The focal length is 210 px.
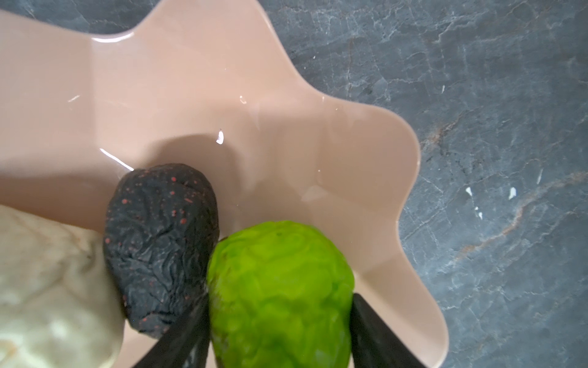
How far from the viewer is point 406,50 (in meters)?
0.17

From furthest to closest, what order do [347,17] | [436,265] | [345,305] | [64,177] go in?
[436,265]
[347,17]
[64,177]
[345,305]

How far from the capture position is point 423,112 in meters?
0.17

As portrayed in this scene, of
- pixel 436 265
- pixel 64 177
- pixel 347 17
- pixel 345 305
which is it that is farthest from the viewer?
pixel 436 265

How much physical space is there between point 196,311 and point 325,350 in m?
0.05

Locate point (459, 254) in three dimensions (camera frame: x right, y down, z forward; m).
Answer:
(0.159, 0.059, 0.184)

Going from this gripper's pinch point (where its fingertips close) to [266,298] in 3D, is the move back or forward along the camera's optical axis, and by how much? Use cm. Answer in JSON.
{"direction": "back", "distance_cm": 2.4}

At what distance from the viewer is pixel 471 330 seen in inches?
7.48

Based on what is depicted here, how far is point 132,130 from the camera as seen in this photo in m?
0.13

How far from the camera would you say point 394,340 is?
6.3 centimetres

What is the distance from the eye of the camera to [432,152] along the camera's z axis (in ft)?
0.57

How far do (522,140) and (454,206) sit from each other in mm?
90

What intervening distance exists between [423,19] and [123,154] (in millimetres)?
244

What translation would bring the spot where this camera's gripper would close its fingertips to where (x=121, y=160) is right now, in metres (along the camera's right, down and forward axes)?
(-0.100, -0.064, 0.035)

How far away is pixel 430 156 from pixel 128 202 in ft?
0.70

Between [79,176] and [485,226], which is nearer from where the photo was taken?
[79,176]

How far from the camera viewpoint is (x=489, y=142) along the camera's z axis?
183 mm

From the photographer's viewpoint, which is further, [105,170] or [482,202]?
[482,202]

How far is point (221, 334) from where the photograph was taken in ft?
0.24

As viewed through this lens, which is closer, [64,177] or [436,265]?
[64,177]

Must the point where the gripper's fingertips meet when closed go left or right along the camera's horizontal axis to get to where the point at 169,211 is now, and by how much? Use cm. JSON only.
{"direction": "left", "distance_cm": 4.8}

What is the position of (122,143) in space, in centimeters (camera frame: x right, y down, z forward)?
(-10.0, -2.4, 12.9)

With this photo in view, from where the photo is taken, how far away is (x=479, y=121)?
181mm

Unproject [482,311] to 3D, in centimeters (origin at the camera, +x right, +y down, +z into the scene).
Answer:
(18.7, 11.1, 19.1)

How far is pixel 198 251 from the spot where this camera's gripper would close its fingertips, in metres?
0.04

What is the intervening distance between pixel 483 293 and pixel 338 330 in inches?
8.18

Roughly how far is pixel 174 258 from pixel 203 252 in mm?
12
